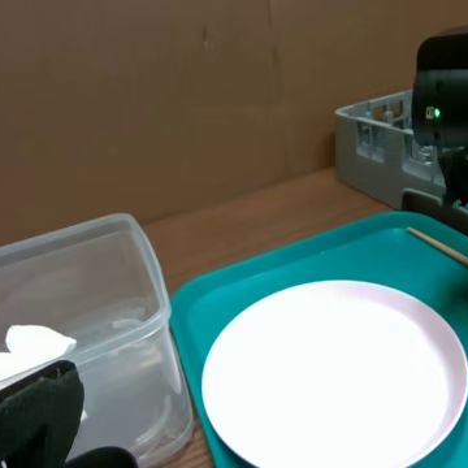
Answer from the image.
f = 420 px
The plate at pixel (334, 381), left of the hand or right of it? Right.
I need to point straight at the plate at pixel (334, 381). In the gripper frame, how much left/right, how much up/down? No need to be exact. Right by 1 inch, down by 6 inches.
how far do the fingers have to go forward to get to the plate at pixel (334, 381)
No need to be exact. ~6 inches.
